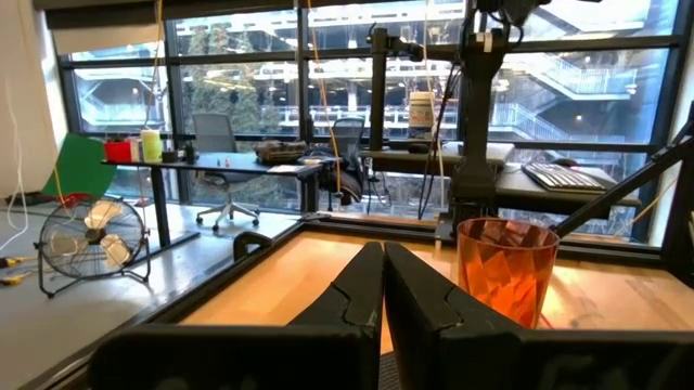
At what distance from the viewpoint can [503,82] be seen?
3.03m

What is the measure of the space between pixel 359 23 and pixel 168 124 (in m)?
2.26

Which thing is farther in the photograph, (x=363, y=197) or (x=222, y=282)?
(x=363, y=197)

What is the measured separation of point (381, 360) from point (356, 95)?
3213 millimetres

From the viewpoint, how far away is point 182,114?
3767 millimetres

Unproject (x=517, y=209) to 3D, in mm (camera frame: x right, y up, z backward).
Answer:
(468, -31, -978)

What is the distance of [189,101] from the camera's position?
3.70 m

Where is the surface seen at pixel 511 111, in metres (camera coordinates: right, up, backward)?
(1.412, 0.769, -3.065)

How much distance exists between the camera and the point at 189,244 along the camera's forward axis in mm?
3123

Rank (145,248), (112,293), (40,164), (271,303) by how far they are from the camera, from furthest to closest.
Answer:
(40,164) > (145,248) > (112,293) > (271,303)

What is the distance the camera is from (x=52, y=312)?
80.73 inches

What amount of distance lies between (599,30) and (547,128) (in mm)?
813

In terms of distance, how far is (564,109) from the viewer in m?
2.97

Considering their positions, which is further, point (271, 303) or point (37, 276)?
point (37, 276)

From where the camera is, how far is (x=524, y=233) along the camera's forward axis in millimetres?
354

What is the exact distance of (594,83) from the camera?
2.88 m

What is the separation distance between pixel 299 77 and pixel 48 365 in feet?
9.24

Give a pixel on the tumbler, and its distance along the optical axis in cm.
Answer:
(506, 270), 30.8 cm
